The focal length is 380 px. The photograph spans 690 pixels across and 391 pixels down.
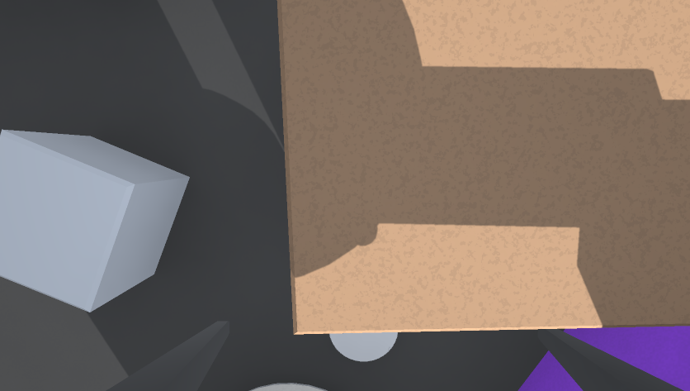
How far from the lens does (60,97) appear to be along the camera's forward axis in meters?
0.136

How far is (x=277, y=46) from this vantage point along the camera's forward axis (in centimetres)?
13.3

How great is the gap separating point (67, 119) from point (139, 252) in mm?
60

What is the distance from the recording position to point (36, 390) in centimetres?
14.9

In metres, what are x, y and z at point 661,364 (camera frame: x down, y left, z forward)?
(0.046, -0.087, 0.104)

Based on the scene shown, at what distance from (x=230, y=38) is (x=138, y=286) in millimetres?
98

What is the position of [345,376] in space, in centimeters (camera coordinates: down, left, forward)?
(7.0, 0.0, 14.5)

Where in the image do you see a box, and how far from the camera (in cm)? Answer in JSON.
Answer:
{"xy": [489, 162], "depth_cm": 5.8}

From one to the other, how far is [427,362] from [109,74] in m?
0.158

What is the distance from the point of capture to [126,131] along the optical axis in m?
0.137

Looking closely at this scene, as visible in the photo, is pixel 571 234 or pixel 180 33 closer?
pixel 571 234

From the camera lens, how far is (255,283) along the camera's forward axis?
0.467 feet

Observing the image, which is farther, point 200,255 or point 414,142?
point 200,255

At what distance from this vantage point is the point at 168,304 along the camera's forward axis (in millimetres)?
144

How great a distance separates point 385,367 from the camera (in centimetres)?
14.5

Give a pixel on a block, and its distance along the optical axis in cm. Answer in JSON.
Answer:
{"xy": [79, 216], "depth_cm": 10.3}

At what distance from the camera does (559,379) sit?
13.1 centimetres
